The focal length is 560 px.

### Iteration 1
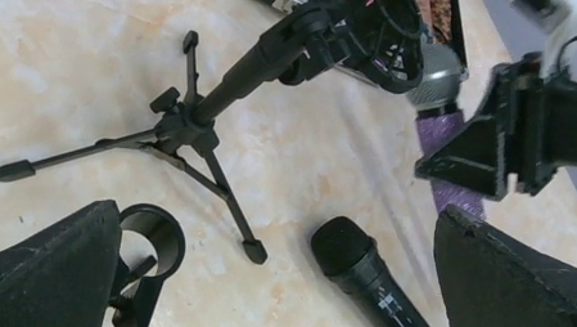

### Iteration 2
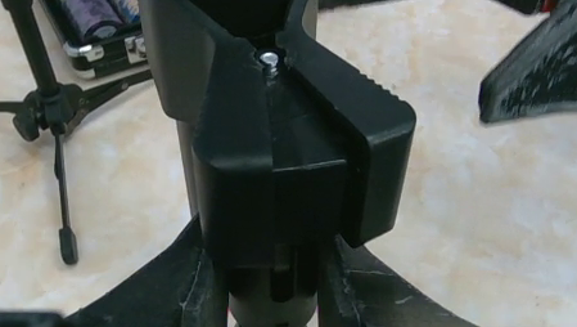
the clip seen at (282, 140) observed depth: 9.4 cm.
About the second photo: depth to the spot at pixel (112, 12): 47.9 cm.
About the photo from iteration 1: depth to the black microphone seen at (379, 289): 44.7 cm.
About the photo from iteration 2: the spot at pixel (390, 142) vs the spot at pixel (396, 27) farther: The spot at pixel (396, 27).
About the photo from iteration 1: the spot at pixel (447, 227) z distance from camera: 13.7 cm.
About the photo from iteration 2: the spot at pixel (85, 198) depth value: 38.5 cm.
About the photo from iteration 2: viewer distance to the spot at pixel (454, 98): 46.8 cm.
